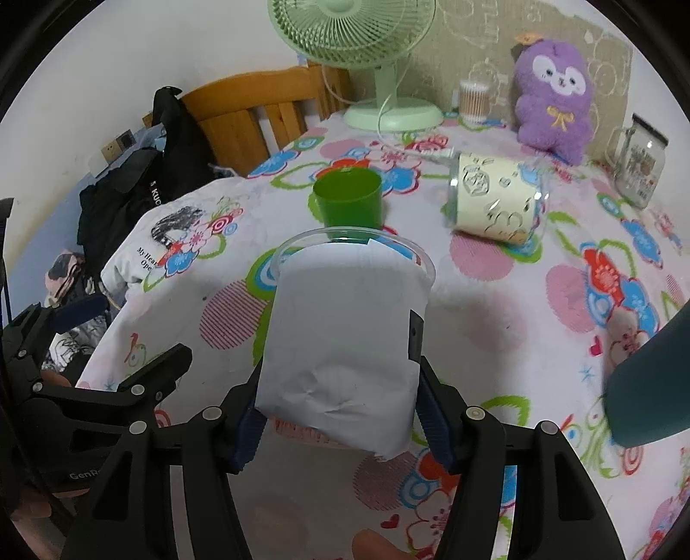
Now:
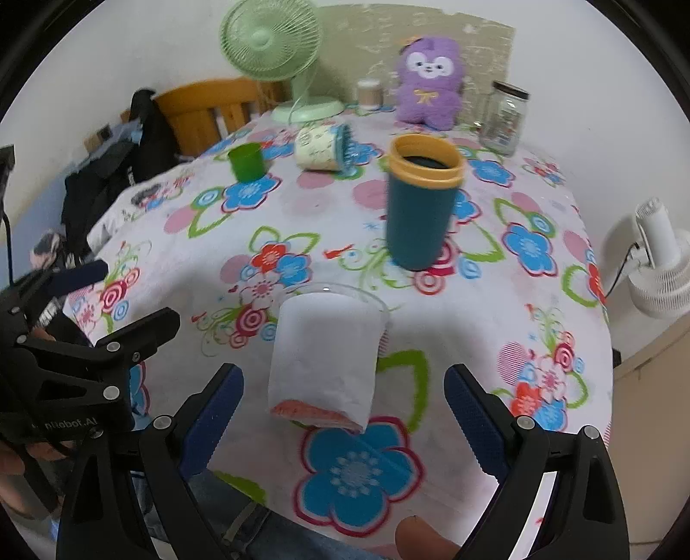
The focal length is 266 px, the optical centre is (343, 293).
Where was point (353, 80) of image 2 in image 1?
[450, 80]
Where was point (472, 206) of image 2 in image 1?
[652, 312]
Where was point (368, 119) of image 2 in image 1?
[487, 138]
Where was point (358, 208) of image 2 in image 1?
[565, 334]
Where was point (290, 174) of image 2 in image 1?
[429, 236]
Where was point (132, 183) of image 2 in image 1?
[156, 202]
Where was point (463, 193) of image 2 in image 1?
[640, 288]
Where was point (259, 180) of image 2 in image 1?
hidden
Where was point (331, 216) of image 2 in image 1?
[536, 353]
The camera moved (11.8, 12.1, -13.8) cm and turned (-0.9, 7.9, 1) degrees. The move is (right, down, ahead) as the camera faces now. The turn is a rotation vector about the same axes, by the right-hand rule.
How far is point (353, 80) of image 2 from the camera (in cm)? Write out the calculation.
Match in image 1: (450, 80)
Lens distortion: too large to triangulate
Depth ≈ 49.9 cm
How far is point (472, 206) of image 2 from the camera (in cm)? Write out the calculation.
Match in image 1: (652, 312)
Lens distortion: too large to triangulate
Depth ≈ 29.3 cm
